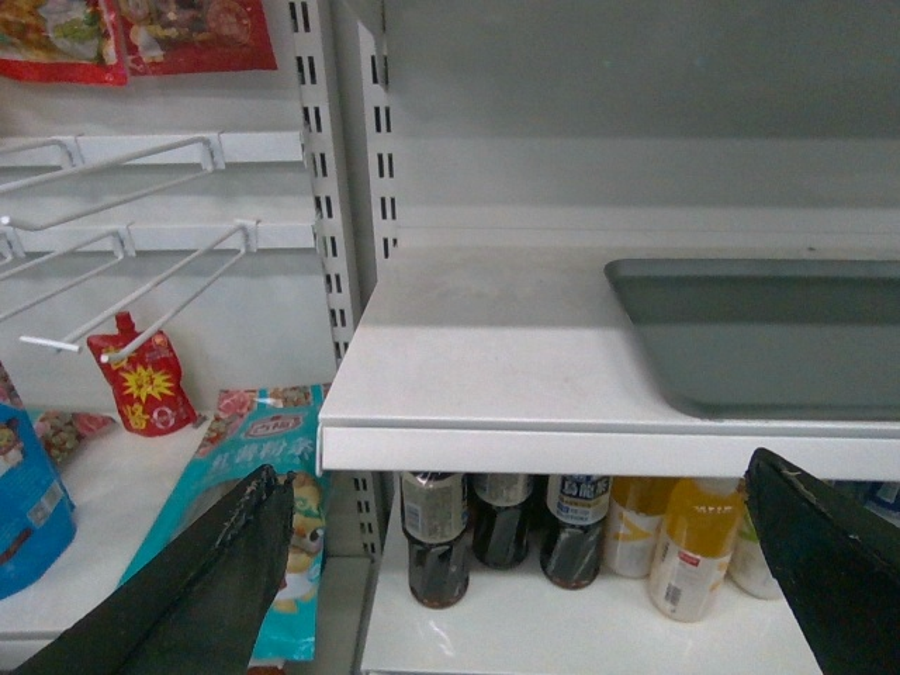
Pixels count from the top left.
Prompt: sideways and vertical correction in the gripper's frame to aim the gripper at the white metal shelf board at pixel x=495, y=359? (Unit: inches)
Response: You'd move 1.0 in to the right and 6.5 in down.

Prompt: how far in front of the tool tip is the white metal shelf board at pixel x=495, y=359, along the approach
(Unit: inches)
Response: Estimated 11.7 in.

